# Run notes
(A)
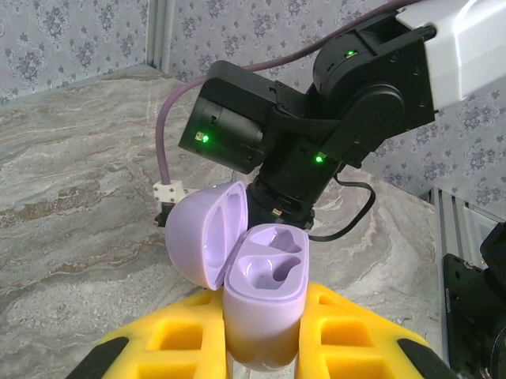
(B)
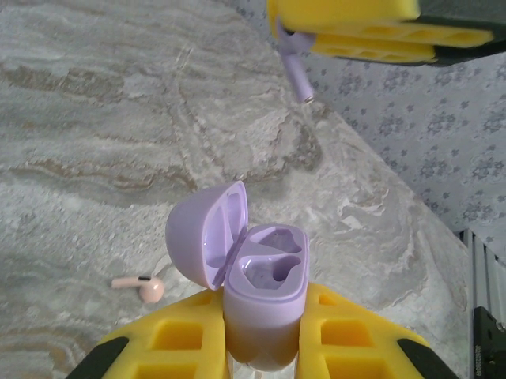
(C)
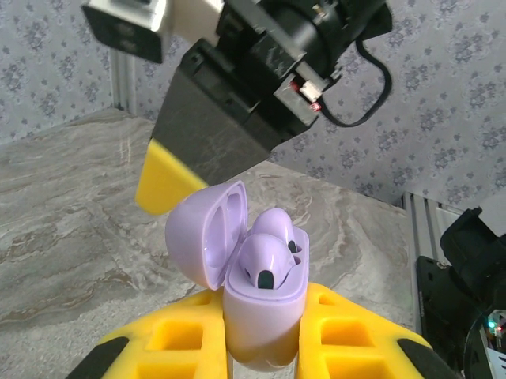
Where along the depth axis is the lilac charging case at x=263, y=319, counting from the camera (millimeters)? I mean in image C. 68mm
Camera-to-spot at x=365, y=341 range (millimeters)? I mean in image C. 65mm
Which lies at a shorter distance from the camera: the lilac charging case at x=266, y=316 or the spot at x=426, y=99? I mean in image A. the lilac charging case at x=266, y=316
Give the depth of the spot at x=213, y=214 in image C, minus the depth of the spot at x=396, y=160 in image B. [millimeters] -557mm
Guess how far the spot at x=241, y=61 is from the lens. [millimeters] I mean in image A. 716mm
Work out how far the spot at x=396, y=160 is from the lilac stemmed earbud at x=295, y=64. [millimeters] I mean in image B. 593mm
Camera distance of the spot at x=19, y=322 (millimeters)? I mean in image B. 162mm
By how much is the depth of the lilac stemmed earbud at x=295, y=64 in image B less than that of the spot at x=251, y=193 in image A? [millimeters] 161mm
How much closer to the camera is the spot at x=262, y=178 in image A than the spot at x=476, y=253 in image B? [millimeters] 295mm
